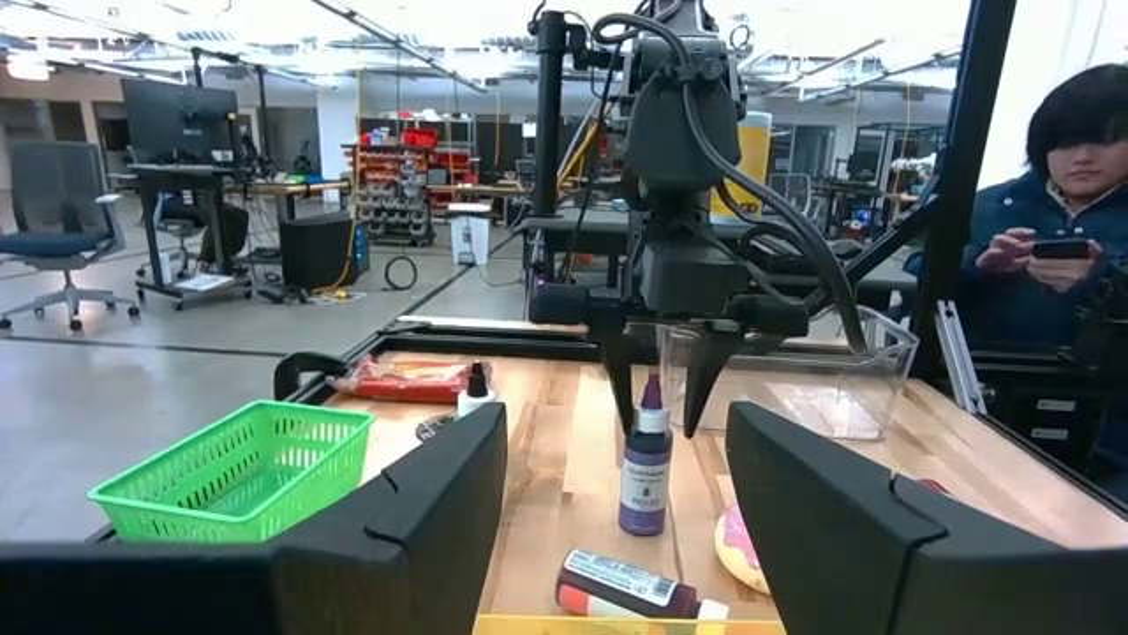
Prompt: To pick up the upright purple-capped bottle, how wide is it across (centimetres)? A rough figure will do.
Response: ~3 centimeters

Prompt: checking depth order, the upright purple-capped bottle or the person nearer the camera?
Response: the upright purple-capped bottle

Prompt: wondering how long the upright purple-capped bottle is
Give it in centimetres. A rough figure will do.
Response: ~12 centimeters

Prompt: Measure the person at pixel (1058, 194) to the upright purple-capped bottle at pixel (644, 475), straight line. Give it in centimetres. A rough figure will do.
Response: ~105 centimeters

